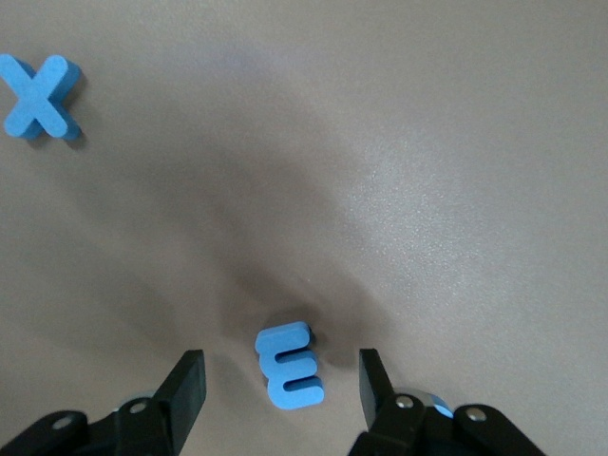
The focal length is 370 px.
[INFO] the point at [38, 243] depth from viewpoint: 16cm
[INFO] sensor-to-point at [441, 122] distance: 15cm
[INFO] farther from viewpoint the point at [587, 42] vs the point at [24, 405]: the point at [24, 405]
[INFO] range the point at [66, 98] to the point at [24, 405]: 14cm
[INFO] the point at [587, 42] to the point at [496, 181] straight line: 6cm
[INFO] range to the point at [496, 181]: 15cm
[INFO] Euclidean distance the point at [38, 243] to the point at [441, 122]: 18cm
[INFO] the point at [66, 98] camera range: 15cm
